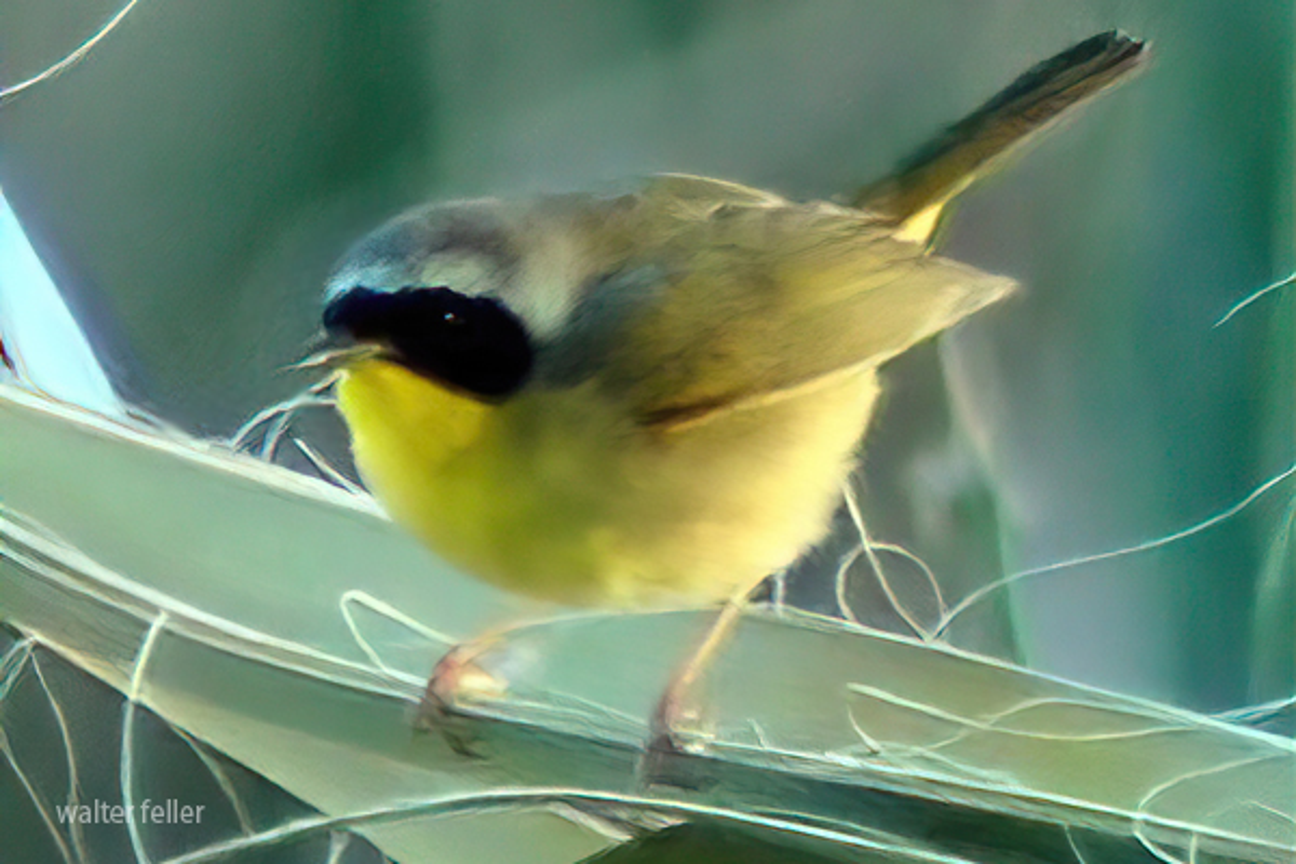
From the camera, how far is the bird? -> From the lens, the bird is about 14.8cm away.
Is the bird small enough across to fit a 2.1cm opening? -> No.
